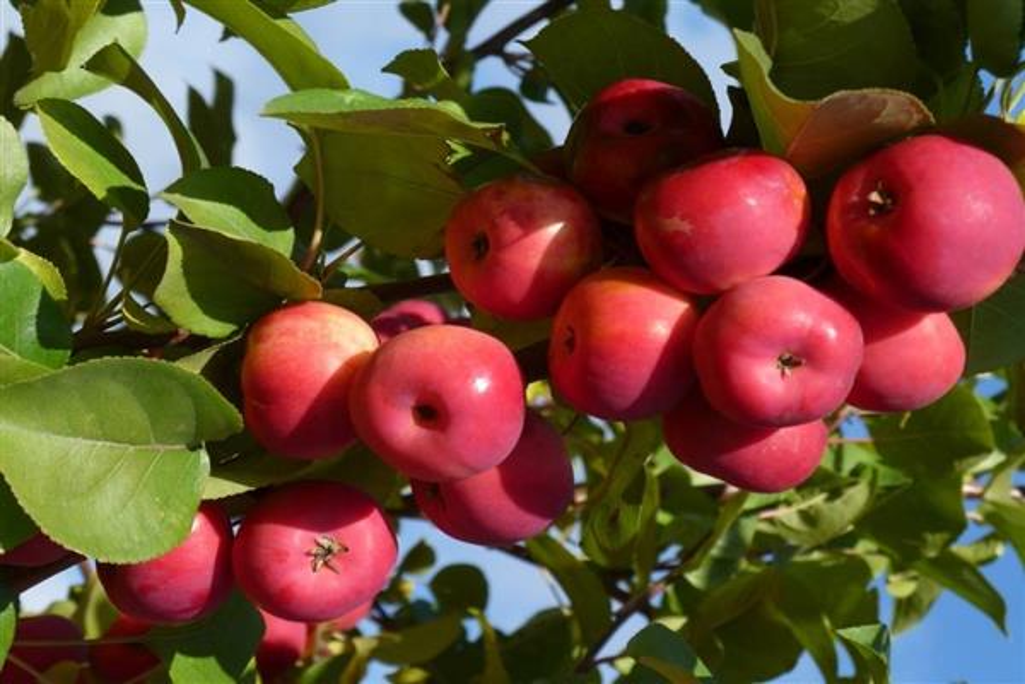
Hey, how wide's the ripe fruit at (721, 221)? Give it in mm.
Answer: around 46 millimeters
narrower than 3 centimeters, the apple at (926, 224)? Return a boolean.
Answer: false
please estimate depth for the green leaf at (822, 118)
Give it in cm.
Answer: around 58.5 centimeters
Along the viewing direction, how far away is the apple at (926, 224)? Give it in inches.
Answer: around 22.2 inches
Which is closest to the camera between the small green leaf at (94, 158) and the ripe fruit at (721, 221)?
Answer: the ripe fruit
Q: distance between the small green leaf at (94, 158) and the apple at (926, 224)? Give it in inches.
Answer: around 10.4 inches
